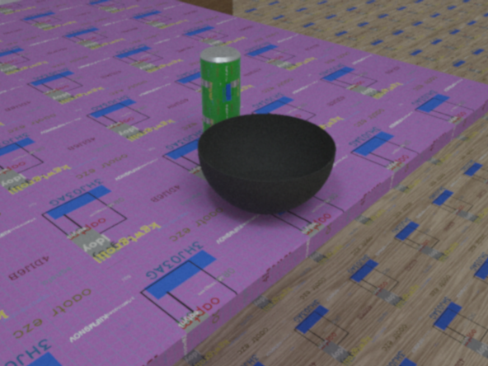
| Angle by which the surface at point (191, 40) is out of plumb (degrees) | 90° |
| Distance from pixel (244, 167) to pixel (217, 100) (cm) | 9.5 centimetres |
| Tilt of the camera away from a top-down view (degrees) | 57° |
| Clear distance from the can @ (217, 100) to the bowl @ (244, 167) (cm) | 3.3 centimetres |
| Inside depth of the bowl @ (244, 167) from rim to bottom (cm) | 6.5 centimetres |
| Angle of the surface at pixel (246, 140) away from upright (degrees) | 24° |
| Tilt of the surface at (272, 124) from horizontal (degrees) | 82° |
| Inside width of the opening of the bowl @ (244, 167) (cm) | 15.8 centimetres |
